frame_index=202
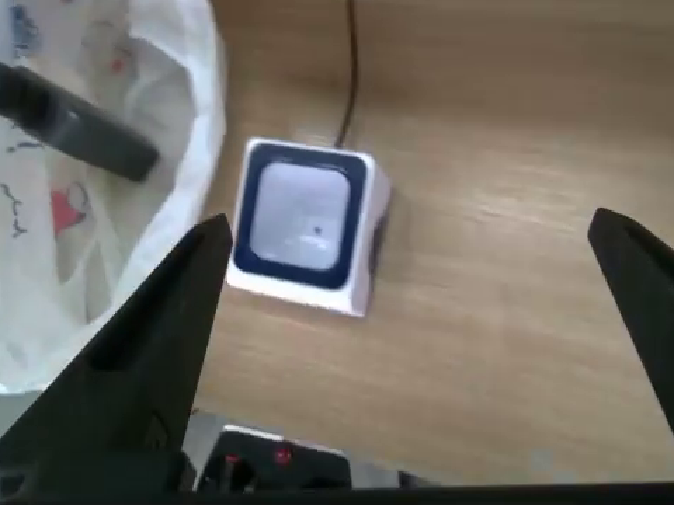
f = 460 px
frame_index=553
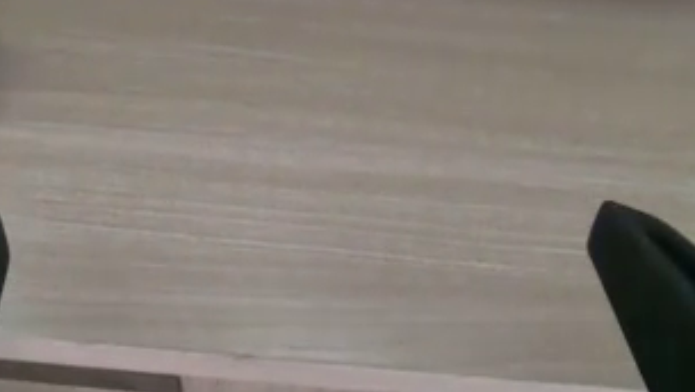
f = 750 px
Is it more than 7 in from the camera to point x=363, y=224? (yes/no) yes
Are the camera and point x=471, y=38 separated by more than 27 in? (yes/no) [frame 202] no
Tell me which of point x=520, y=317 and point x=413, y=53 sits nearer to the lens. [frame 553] Of point x=520, y=317 and point x=413, y=53, the camera is closer to point x=520, y=317.
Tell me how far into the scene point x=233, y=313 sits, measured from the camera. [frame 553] Point x=233, y=313 sits 13.4 in from the camera.
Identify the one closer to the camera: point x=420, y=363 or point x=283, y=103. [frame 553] Comparing point x=420, y=363 and point x=283, y=103, the smaller distance from the camera belongs to point x=420, y=363.
